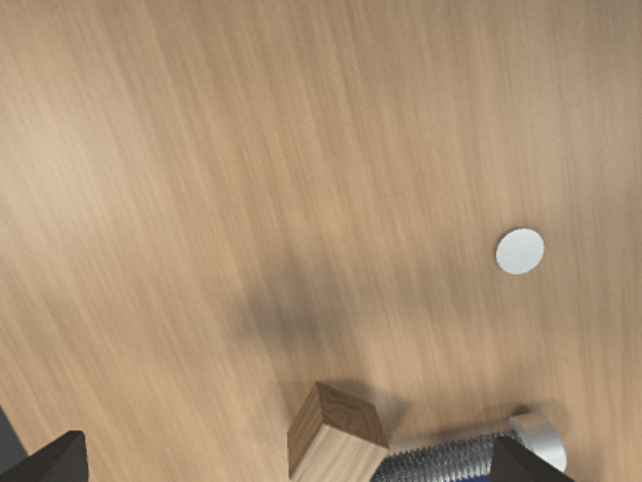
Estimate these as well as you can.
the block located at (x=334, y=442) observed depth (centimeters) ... 17.7
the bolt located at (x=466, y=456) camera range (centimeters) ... 20.0
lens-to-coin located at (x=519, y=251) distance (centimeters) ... 19.2
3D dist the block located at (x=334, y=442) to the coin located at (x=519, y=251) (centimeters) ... 10.3
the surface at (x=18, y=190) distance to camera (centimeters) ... 16.8
